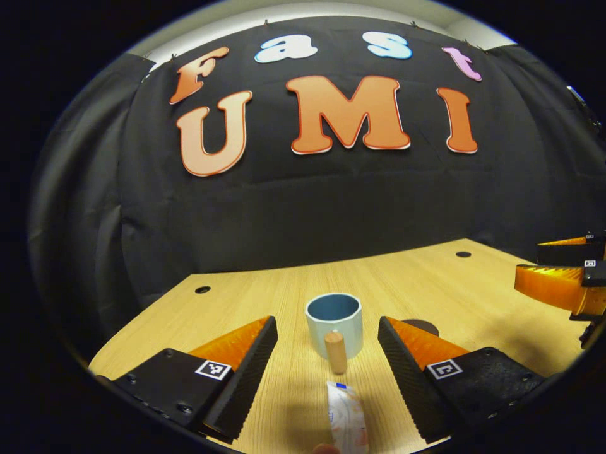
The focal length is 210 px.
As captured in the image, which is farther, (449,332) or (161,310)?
(161,310)

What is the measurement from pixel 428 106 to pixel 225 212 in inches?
32.71

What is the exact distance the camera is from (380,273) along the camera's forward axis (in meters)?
0.496

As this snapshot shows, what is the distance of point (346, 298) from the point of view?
279mm

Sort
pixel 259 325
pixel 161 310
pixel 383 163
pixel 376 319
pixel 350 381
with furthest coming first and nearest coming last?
pixel 383 163
pixel 161 310
pixel 376 319
pixel 350 381
pixel 259 325

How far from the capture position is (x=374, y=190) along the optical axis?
59.5cm

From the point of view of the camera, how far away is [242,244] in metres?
0.673

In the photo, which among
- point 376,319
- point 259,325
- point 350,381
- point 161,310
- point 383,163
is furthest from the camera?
point 383,163

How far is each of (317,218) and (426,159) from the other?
0.434 m

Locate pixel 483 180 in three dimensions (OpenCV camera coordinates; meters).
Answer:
(0.682, -0.217, 0.524)

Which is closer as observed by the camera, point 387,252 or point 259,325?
point 259,325

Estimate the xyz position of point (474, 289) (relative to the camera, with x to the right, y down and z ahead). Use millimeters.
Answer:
(373, 157, 304)

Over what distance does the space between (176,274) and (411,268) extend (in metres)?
0.893

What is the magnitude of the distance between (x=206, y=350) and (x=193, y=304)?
0.475 metres

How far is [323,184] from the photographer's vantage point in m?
0.602

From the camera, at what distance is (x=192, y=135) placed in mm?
572

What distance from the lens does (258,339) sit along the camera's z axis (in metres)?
0.105

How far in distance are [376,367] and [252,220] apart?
1.881ft

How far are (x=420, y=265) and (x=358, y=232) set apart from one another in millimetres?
231

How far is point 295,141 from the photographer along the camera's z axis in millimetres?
563

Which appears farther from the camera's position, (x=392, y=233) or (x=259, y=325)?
(x=392, y=233)

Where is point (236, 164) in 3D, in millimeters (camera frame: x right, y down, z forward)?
(-218, -229, 600)

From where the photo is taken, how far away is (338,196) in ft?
1.997
